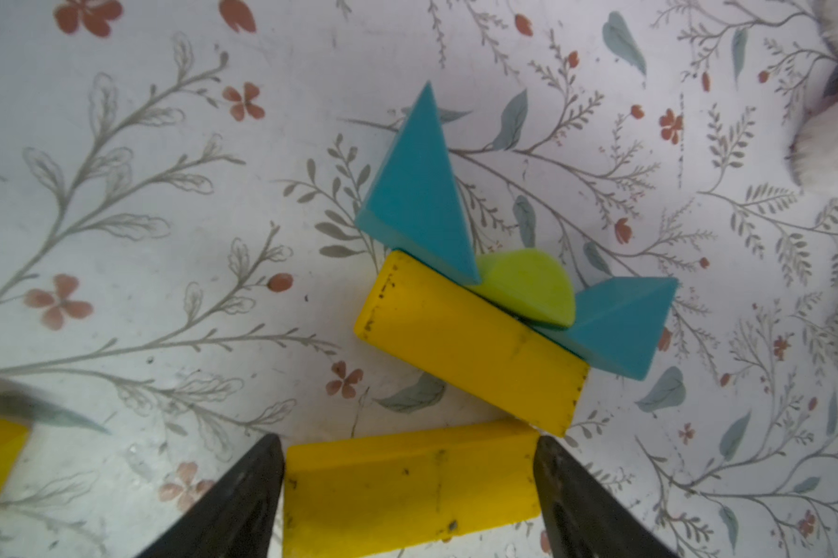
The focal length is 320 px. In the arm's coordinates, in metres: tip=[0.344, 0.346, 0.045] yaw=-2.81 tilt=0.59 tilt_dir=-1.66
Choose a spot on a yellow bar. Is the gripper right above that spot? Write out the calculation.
Yellow bar: pixel (408, 489)
Going straight down, the gripper lands at: (402, 443)
Error right in the picture ≈ 0.002 m
Error up in the picture ≈ -0.013 m
Picture right, in the arm's axes = (cos(yaw), sin(yaw)) = (cos(-2.81), sin(-2.81)) = (-0.946, -0.326)
Picture up, in the arm's axes = (-sin(yaw), cos(yaw)) = (0.326, -0.946)
Move = error right × picture right + error up × picture up = 0.002 × (-0.946, -0.326) + (-0.013) × (0.326, -0.946) = (-0.006, 0.012) m
Target = tip + move = (0.344, 0.346) + (-0.006, 0.012) = (0.338, 0.358) m
Length of the move = √((-0.006)² + 0.012²) = 0.013 m
Lined up (within 0.02 m)? 0.013 < 0.02, so yes
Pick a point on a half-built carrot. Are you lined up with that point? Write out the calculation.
Half-built carrot: pixel (469, 340)
Going straight down, the gripper lands at: (402, 443)
Error right in the picture ≈ 0.024 m
Error up in the picture ≈ 0.032 m
Picture right, in the arm's axes = (cos(yaw), sin(yaw)) = (cos(-2.81), sin(-2.81)) = (-0.946, -0.326)
Picture up, in the arm's axes = (-sin(yaw), cos(yaw)) = (0.326, -0.946)
Move = error right × picture right + error up × picture up = 0.024 × (-0.946, -0.326) + 0.032 × (0.326, -0.946) = (-0.012, -0.038) m
Target = tip + move = (0.344, 0.346) + (-0.012, -0.038) = (0.332, 0.308) m
Length of the move = √((-0.012)² + (-0.038)²) = 0.040 m
Lined up (within 0.02 m)? 0.040 ≥ 0.02, so no
